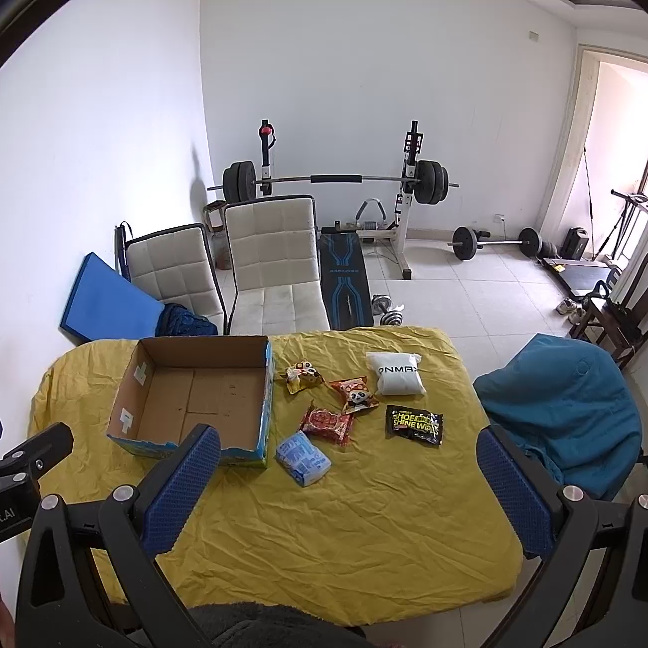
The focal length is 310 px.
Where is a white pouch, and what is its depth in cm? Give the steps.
Pixel: (399, 380)
Edges: (395, 352), (396, 396)
Span in the image = √((396 − 395)² + (396 − 352)²) = 44 px
True span ≈ 10.2 cm
Distance from the camera = focal length × true span / span in the image = 310 × 10.2 / 44 = 71.9 cm
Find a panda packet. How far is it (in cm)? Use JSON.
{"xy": [354, 395], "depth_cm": 62.9}
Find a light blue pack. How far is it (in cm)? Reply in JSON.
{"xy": [302, 459], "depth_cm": 53.5}
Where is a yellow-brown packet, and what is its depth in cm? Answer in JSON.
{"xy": [303, 375], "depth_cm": 67.1}
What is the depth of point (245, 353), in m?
0.649
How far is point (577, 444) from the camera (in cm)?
58.3
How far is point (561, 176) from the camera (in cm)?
197.4
